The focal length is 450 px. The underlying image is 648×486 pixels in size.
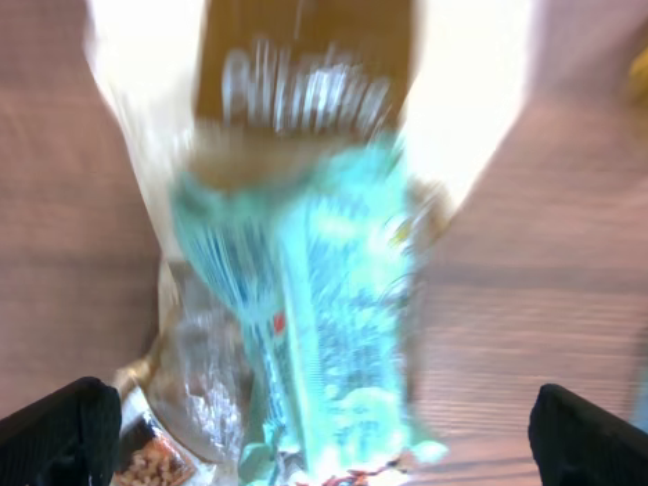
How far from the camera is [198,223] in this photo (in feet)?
0.443

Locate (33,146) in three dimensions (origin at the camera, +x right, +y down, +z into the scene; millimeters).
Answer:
(-118, -39, 180)

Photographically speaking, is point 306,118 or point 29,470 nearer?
point 29,470

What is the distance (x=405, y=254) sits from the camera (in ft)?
0.461

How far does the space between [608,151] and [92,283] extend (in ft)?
0.733

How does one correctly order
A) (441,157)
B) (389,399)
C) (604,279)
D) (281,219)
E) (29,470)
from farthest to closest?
(604,279) → (441,157) → (389,399) → (281,219) → (29,470)

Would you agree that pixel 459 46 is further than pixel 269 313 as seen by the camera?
Yes

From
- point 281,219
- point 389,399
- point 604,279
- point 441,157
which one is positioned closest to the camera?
point 281,219

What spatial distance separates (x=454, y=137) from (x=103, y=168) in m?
0.141

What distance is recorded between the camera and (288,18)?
150mm

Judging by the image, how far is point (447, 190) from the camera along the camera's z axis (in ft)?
0.581

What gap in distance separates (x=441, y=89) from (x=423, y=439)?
0.165 metres

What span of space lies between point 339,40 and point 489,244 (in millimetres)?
102

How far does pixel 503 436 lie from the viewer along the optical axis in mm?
223

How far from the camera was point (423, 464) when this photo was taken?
0.754 feet

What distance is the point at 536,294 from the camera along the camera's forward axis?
19.7 cm

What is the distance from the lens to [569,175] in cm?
18.0

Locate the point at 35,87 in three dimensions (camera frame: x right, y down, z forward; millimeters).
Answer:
(-112, -60, 173)

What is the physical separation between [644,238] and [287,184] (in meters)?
0.156

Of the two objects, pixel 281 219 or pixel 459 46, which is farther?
pixel 459 46

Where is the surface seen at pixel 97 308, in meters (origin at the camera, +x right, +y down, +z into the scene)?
(-0.103, 0.030, 0.203)

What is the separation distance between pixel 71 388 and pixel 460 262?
0.153 metres

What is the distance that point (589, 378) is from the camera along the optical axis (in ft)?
0.693
